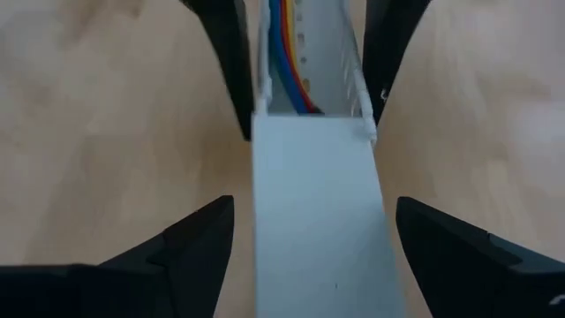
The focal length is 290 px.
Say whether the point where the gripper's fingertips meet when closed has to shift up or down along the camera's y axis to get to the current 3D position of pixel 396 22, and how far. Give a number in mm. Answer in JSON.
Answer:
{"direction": "up", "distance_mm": 80}

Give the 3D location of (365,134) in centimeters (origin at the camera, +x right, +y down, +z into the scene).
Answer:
(3.5, -1.2, 13.0)

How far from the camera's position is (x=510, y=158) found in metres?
0.16

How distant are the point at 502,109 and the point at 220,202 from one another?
0.602ft

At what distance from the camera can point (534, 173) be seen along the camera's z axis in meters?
0.16

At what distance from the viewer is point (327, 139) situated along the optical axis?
0.13 metres

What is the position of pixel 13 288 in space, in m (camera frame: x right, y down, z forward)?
(-0.035, 0.016, 0.037)

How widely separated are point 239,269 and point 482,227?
4.97 inches

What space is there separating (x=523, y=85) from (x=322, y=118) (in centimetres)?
15.3

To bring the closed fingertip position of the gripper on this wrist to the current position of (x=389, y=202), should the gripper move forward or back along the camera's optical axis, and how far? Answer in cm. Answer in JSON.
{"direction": "forward", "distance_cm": 4.7}

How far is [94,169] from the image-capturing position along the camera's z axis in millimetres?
179

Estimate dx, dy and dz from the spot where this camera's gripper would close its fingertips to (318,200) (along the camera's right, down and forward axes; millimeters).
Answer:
(2, -3, 6)

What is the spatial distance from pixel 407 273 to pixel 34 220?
207mm

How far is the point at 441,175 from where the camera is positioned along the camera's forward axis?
0.529 ft

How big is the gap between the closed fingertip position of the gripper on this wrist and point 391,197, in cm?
6.7

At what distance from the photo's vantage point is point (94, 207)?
0.548 ft

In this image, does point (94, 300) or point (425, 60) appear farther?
point (425, 60)

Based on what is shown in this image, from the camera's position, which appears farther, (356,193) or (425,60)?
(425,60)

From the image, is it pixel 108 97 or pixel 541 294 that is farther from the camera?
pixel 108 97

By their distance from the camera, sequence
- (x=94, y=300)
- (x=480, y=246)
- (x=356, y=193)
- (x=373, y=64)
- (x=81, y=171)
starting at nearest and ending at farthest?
(x=94, y=300)
(x=480, y=246)
(x=356, y=193)
(x=373, y=64)
(x=81, y=171)

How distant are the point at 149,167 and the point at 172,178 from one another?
1.8 centimetres

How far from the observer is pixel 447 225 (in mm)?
79

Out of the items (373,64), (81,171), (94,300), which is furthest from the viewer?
(81,171)

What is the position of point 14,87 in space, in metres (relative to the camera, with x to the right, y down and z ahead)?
(-0.209, -0.057, 0.221)

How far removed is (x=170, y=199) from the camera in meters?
0.17

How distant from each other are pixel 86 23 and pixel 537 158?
35.6 centimetres

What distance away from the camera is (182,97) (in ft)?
0.67
